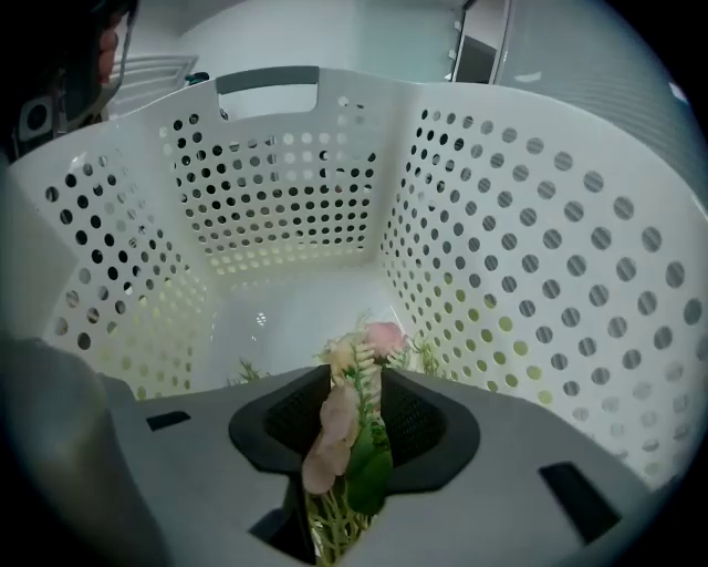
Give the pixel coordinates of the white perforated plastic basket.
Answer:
[532,276]

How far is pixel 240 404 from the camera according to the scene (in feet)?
0.176

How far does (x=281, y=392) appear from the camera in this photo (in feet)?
0.218
